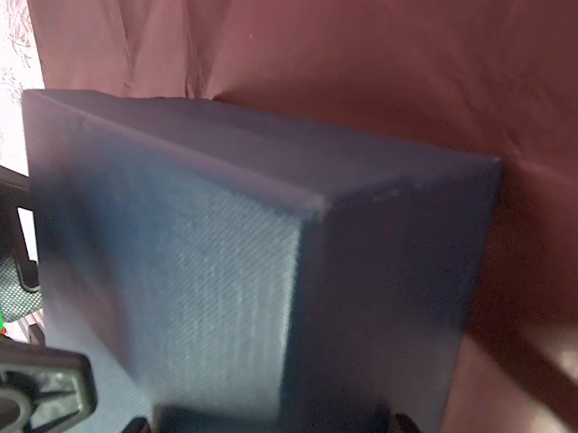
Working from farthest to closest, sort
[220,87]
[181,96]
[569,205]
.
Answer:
[181,96], [220,87], [569,205]

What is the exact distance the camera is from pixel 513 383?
11.1cm

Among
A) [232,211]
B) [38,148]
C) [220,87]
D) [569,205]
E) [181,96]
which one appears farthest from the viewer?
[181,96]

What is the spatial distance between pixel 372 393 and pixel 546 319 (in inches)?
2.04

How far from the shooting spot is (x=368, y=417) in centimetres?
8.5

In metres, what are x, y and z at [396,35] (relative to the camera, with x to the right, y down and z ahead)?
(0.031, -0.049, 0.118)

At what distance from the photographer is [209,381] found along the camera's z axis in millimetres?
79

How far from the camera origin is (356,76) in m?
0.13

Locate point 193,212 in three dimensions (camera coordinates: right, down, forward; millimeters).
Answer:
(-18, -1, 74)

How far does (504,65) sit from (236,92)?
0.10 m

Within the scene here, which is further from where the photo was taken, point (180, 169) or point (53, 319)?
point (53, 319)

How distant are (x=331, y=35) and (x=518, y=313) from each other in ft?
0.31

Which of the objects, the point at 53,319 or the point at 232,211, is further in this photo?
the point at 53,319

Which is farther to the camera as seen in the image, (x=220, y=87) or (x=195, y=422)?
(x=220, y=87)

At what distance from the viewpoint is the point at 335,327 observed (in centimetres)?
6.7

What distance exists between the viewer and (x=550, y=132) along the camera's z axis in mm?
96

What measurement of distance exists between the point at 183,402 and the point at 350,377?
38mm

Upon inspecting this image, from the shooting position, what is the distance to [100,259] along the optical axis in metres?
0.11

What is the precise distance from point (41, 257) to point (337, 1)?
13.8cm

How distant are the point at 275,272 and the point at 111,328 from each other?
0.243 ft

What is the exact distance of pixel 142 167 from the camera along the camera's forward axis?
0.09m

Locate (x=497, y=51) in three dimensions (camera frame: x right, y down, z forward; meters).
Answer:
(0.051, -0.038, 0.101)

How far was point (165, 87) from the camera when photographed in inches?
8.22
